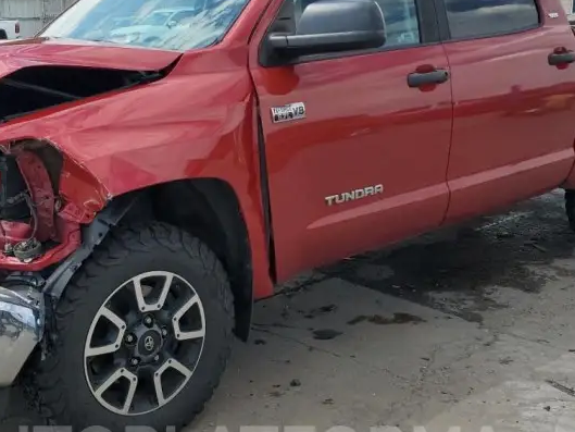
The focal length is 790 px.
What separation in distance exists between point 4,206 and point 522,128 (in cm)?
286

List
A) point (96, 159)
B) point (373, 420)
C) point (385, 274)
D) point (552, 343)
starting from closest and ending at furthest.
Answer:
point (96, 159)
point (373, 420)
point (552, 343)
point (385, 274)

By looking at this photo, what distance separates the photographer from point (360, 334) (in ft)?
13.4

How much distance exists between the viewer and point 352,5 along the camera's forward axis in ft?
10.1

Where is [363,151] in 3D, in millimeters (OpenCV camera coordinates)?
(332, -283, 3505)

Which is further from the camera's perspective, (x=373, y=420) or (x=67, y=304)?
(x=373, y=420)

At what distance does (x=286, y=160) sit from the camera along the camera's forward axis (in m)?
3.19

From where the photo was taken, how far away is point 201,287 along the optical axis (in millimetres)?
2971

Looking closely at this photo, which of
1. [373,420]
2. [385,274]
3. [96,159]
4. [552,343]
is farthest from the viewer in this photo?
[385,274]

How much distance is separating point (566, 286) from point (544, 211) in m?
1.84

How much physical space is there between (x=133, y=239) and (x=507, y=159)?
235cm

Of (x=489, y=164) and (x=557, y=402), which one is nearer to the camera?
(x=557, y=402)

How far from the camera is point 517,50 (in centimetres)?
433

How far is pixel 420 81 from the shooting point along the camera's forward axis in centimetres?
372

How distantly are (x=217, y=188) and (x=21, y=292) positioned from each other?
2.82ft

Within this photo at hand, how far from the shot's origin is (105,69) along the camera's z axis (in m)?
2.77

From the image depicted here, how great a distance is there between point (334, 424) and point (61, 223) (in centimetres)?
136

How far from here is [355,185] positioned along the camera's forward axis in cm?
352

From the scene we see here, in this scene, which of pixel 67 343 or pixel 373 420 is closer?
pixel 67 343

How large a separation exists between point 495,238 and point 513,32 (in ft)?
6.07

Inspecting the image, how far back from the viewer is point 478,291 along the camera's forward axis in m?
4.73

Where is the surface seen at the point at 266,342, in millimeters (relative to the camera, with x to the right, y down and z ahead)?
(-106, 626, 3982)

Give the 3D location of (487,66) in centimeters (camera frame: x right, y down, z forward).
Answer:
(102, -76, 410)
